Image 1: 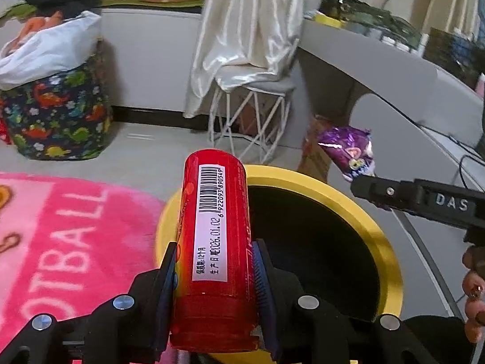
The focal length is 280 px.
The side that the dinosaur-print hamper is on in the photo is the left.
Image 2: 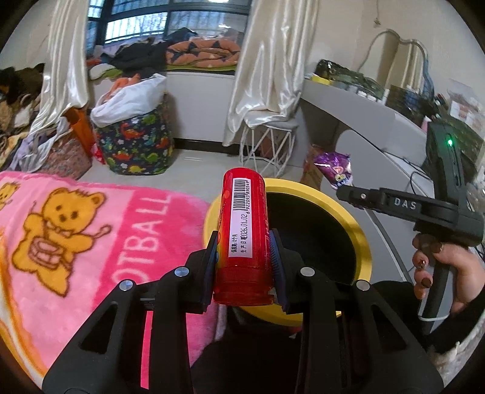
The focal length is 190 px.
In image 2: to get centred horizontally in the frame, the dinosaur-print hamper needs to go right.
